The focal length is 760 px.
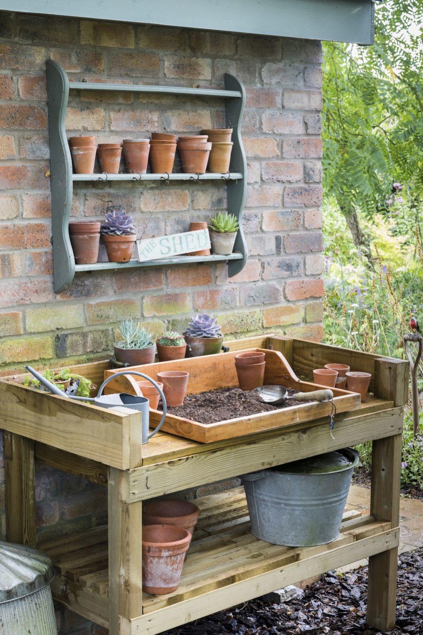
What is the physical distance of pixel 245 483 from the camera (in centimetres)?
261

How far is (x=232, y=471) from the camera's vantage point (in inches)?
90.3

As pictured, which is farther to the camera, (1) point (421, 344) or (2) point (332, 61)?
(2) point (332, 61)

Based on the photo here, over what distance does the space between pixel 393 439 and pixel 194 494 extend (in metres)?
0.82

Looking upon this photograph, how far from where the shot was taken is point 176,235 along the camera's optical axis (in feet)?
9.14

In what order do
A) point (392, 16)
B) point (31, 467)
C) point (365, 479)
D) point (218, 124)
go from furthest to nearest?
point (392, 16), point (365, 479), point (218, 124), point (31, 467)

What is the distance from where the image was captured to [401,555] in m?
3.53

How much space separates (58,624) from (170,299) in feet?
4.06

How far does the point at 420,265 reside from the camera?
693 cm

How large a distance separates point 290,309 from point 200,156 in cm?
83

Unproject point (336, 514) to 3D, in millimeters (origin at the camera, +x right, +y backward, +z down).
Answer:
(431, -2615, 678)

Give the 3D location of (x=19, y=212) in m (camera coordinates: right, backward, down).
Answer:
(-0.63, -2.49, -0.35)

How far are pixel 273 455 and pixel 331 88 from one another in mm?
3694

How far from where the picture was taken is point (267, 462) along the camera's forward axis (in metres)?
2.38

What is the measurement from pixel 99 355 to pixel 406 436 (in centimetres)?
248

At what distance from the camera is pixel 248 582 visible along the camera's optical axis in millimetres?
2338

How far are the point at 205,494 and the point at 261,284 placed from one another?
0.89 meters

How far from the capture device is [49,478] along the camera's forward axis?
8.66 feet

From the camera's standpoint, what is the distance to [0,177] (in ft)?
8.00

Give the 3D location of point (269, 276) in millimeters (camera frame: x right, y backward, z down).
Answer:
(245, -3180, -172)

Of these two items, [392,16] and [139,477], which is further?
[392,16]

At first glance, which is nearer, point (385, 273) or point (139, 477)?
point (139, 477)

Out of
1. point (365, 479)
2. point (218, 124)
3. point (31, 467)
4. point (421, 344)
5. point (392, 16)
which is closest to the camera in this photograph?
point (31, 467)
